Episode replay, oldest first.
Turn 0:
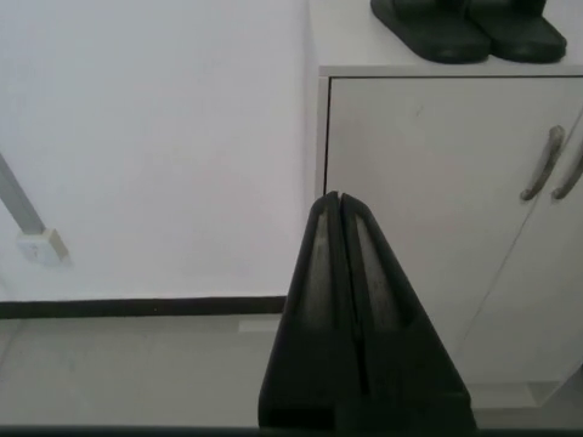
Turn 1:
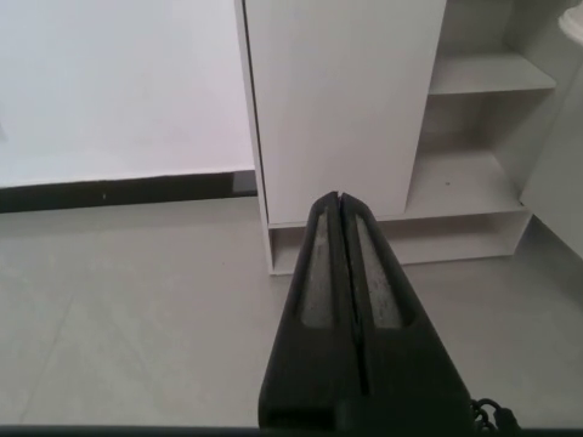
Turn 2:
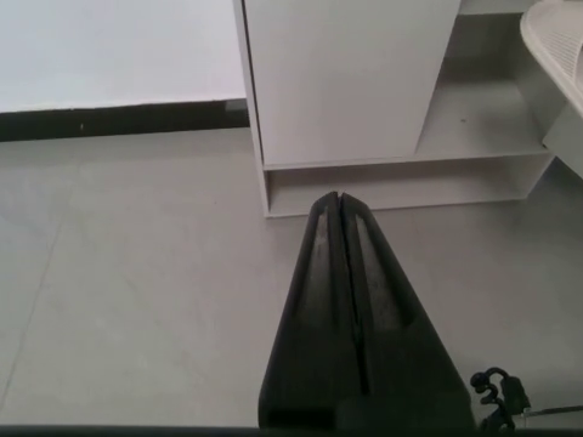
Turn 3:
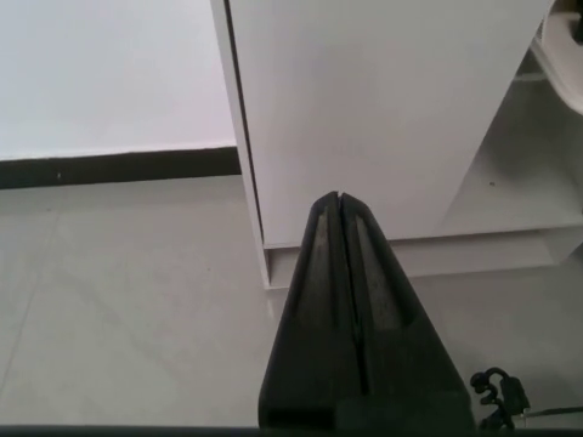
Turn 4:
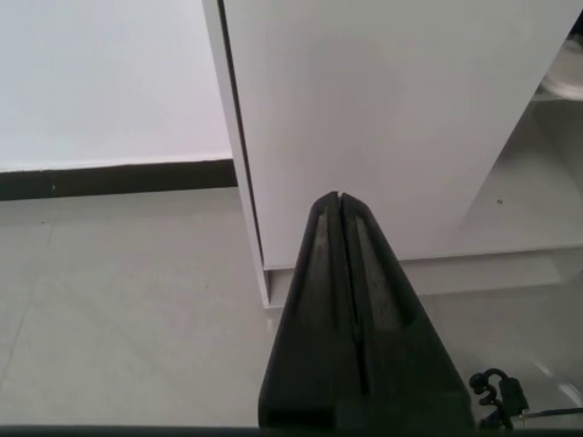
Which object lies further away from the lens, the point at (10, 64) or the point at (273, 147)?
The point at (10, 64).

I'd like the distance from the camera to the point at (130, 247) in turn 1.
Approx. 737 mm.

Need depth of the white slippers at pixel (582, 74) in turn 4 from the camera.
Approx. 315 mm.

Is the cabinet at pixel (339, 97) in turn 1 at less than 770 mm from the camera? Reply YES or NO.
YES.

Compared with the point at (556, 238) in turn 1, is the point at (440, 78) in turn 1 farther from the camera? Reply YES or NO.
NO.

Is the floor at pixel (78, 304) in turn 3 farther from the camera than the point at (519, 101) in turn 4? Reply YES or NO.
YES.

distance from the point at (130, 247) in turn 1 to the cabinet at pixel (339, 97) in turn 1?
Approx. 480 mm.

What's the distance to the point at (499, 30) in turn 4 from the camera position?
Approx. 241 mm.

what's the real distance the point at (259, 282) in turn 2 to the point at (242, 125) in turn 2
Approx. 315 mm.

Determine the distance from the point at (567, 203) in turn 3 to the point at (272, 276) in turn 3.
Approx. 389 mm.

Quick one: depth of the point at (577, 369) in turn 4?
Approx. 491 mm.

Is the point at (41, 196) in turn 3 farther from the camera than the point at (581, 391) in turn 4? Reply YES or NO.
YES.

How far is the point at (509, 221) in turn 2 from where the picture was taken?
Approx. 636 mm.

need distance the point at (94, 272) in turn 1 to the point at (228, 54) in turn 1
Approx. 435 mm.

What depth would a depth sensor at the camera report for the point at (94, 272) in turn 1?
Approx. 698 mm.

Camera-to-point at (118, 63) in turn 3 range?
Approx. 511 mm.

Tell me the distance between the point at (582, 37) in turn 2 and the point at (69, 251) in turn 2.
Approx. 667 mm.

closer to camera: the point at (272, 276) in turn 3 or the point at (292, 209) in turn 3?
The point at (292, 209) in turn 3.

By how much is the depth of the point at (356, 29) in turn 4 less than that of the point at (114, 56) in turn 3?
270 mm.

